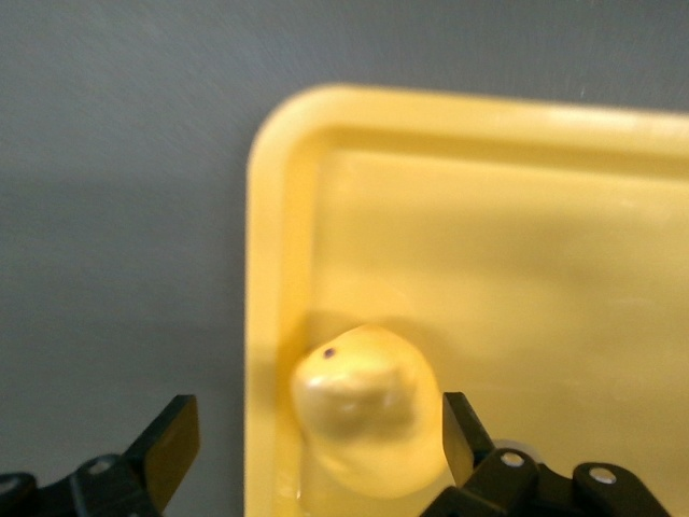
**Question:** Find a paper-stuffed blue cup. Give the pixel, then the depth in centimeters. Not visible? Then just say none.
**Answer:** none

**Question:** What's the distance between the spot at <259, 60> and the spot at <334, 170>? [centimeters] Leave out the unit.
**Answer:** 5.9

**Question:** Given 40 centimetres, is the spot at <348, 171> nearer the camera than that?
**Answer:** Yes.

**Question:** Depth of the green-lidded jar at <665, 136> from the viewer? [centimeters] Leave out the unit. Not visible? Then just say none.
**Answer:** none

